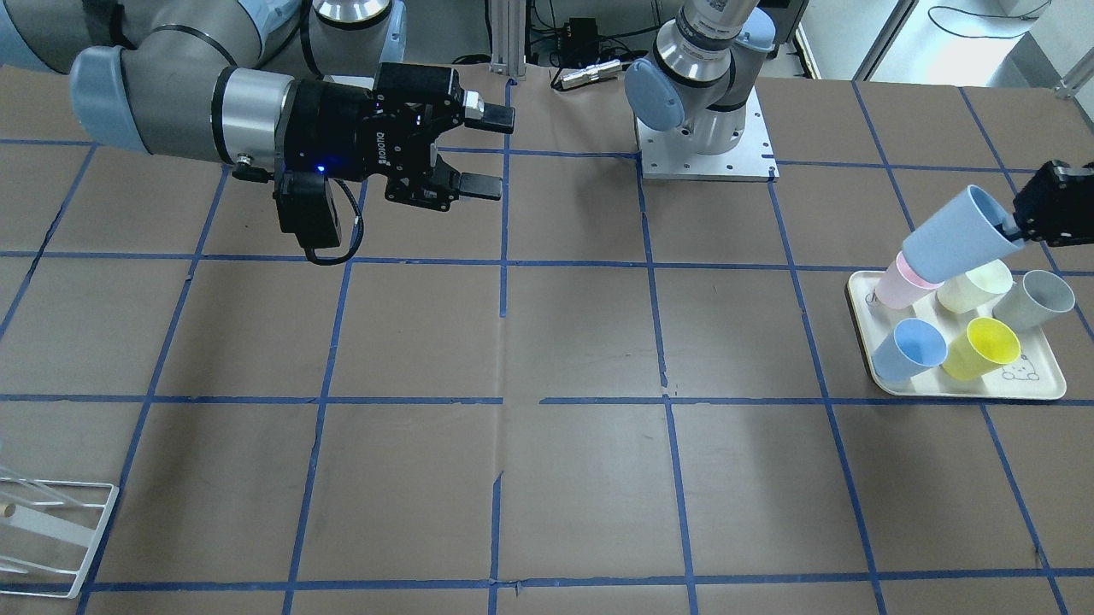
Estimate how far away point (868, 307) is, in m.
0.95
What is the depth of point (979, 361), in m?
0.84
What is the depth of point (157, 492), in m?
0.77
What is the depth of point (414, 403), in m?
0.84
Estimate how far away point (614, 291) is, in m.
0.95
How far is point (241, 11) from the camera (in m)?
0.52
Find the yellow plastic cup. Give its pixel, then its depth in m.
(985, 345), 0.883 m
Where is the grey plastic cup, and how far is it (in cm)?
(1028, 302), 89.6 cm
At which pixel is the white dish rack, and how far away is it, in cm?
(20, 517), 61.9 cm
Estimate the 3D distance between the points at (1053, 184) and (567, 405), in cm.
58.4
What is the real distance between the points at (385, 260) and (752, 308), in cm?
59.3
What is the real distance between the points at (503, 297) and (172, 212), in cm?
57.5
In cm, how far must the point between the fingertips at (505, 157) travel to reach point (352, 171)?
12.6
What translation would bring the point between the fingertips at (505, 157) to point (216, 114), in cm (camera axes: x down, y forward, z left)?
-1.5, -6.5, 21.0
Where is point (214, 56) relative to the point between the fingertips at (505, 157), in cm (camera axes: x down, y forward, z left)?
-7.2, -3.2, 23.1
